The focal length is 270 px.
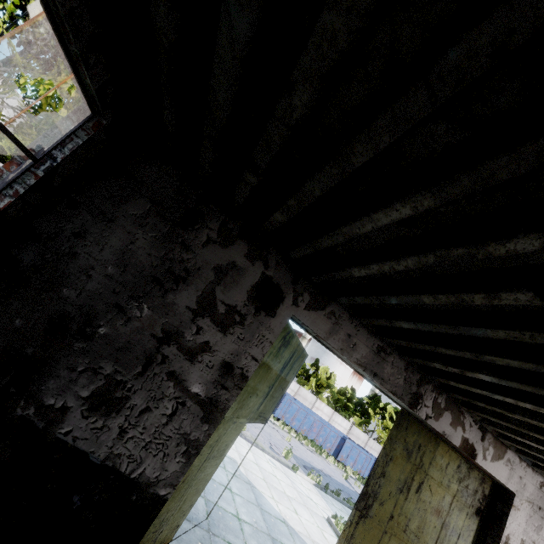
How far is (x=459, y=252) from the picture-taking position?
1949mm

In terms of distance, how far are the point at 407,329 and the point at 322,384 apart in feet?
109

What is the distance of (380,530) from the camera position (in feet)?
14.4

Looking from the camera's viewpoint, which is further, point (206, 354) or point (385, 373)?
point (385, 373)

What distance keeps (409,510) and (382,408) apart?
4111 cm

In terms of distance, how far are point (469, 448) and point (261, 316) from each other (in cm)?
450

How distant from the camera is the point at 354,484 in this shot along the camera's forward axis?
814 inches

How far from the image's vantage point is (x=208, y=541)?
203 inches

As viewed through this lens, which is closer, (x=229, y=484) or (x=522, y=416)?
(x=522, y=416)

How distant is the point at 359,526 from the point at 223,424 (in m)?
2.74

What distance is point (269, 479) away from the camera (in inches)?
399

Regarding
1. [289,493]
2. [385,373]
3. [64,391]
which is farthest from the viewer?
[289,493]

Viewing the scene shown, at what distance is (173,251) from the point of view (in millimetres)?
3549

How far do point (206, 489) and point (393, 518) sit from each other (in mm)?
4449

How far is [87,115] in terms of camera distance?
9.70 feet

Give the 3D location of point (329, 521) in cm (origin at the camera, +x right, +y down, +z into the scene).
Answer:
(214, 932, 1016)

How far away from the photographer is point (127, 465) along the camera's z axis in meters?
3.14

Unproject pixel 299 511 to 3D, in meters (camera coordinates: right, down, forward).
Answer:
(0.95, 8.21, 9.33)

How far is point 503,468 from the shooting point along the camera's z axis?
16.4 ft

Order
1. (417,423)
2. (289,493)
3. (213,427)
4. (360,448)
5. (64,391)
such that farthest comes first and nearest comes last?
(360,448)
(289,493)
(417,423)
(213,427)
(64,391)

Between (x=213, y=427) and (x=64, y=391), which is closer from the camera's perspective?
(x=64, y=391)

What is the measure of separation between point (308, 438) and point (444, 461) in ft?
75.6

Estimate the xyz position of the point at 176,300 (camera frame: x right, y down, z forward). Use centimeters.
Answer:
(-123, 37, 350)
